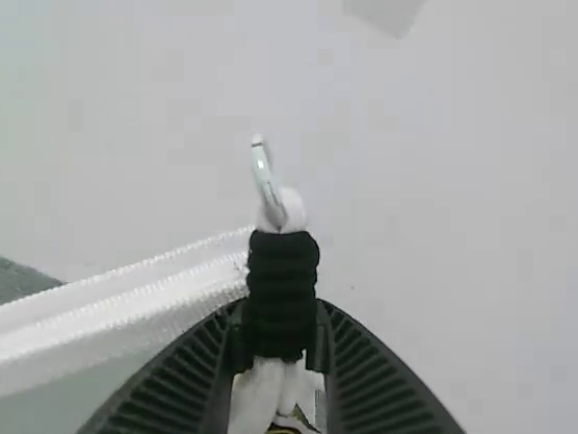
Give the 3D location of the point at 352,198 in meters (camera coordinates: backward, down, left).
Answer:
(-0.380, -0.015, -0.052)

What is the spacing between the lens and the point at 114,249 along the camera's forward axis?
41.8 cm

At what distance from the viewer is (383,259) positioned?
394 millimetres

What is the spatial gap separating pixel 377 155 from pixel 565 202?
0.158 metres

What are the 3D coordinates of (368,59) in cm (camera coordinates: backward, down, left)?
(-34.8, -11.7, -5.9)

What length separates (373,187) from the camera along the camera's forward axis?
37.5 cm

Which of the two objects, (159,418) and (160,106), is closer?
(159,418)

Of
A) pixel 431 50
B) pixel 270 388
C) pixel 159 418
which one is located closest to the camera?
pixel 159 418

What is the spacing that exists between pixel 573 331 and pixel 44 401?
1.415ft

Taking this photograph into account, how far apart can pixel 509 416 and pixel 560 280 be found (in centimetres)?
14.1

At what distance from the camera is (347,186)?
377 millimetres

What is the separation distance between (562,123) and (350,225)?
0.600 ft

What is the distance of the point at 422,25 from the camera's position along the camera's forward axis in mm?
342

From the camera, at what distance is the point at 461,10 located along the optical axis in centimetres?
34.0

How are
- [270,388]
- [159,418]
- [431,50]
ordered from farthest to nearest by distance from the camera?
[431,50]
[270,388]
[159,418]

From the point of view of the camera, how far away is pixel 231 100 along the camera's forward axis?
0.368 metres

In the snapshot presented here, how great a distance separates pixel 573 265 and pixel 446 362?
137 mm

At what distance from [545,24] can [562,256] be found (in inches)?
7.27

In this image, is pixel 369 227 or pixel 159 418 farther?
pixel 369 227

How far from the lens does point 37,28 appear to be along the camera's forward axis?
362mm

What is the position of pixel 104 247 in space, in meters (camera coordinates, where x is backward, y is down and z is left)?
(-0.418, 0.026, 0.160)

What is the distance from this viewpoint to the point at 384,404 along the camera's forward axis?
8.9 cm

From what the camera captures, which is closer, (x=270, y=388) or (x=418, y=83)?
(x=270, y=388)
